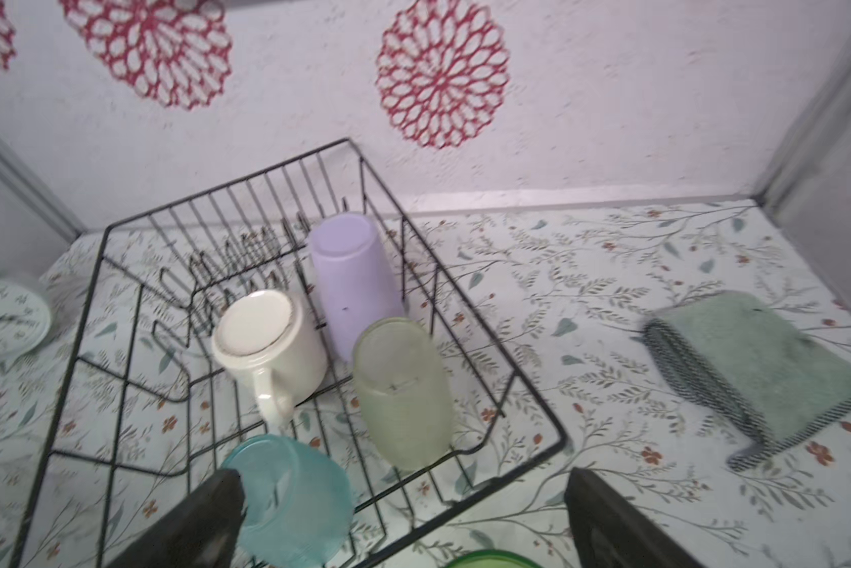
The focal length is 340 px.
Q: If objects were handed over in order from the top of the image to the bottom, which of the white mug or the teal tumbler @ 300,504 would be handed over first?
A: the white mug
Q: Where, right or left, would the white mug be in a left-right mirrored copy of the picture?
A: right
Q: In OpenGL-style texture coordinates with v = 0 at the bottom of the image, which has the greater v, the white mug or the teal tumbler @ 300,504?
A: the white mug
